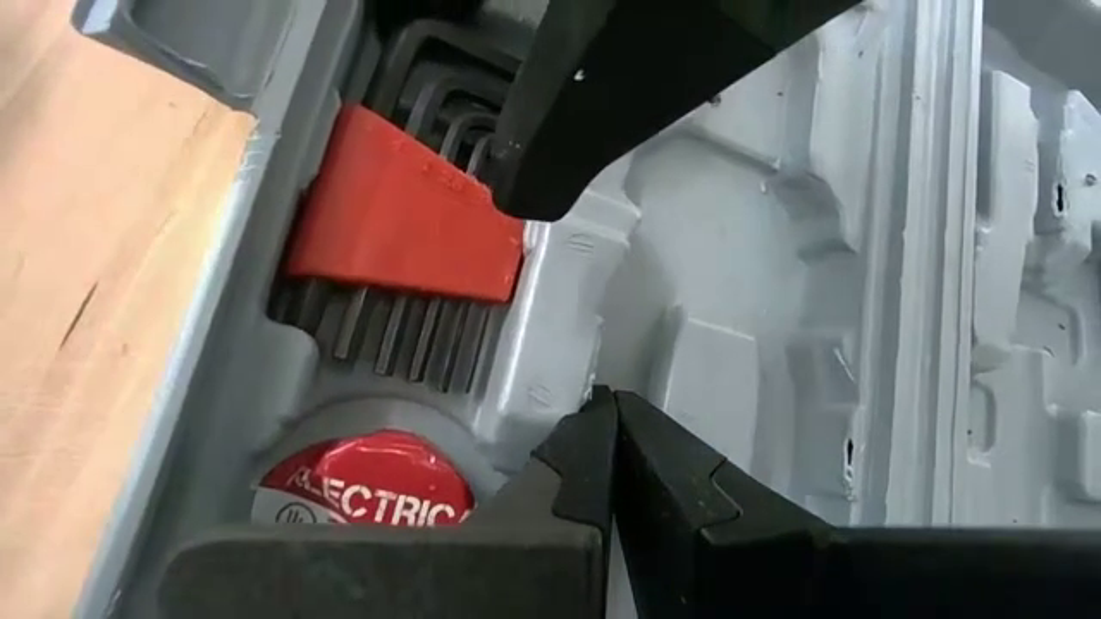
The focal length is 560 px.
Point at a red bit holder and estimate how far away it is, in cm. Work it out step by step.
Pixel: (403, 229)
Edge pixels: (314, 188), (521, 240)
Size in pixels = √((521 − 314)² + (240 − 188)²) = 213 px
Physical size ≈ 3.6 cm
Distance = focal length × physical size ÷ size in pixels = 560 × 3.6 ÷ 213 = 9.5 cm
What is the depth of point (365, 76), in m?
0.10
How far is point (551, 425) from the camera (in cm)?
9.6
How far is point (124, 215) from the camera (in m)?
0.09
